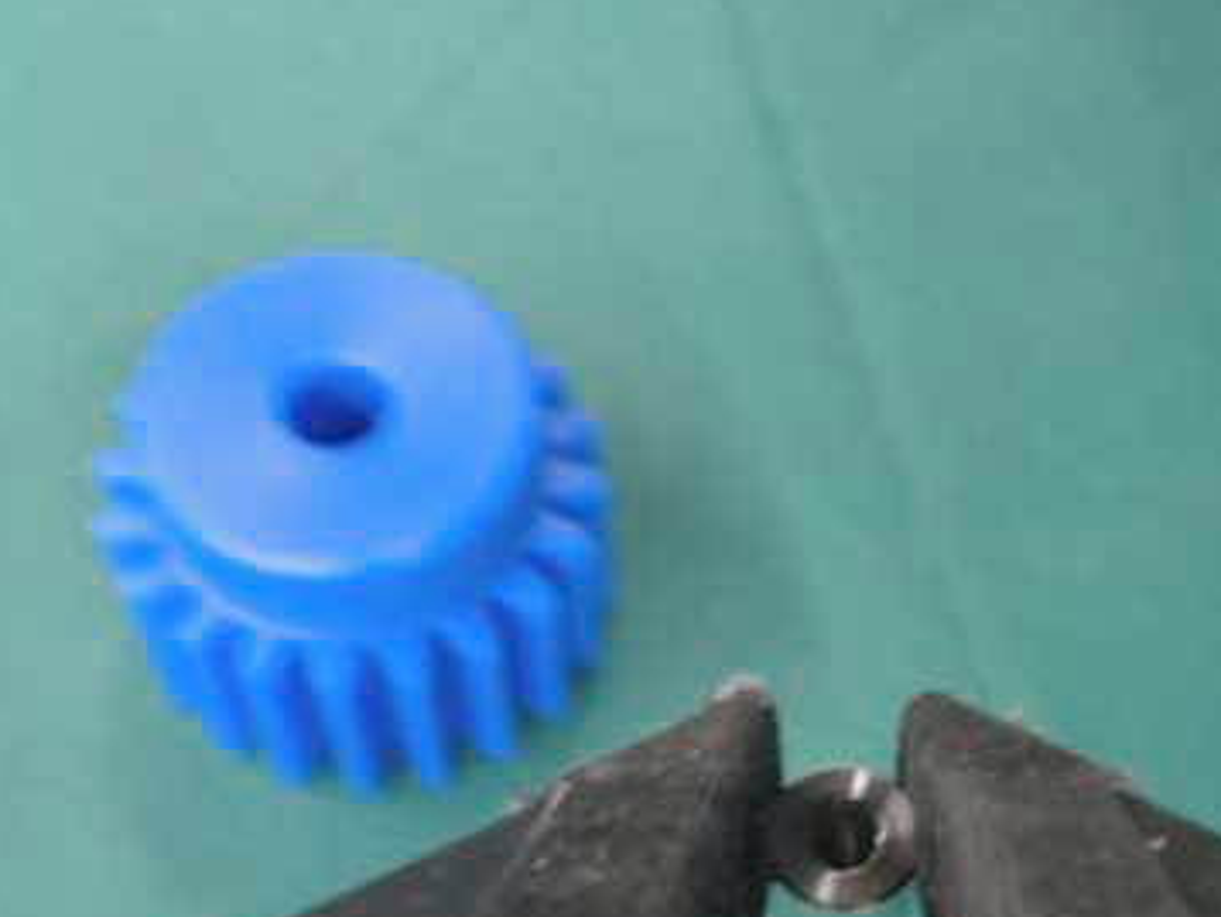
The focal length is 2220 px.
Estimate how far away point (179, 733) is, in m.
0.300
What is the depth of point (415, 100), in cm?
36.2
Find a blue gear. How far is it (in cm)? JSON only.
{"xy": [353, 521], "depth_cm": 26.9}
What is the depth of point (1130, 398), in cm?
34.2
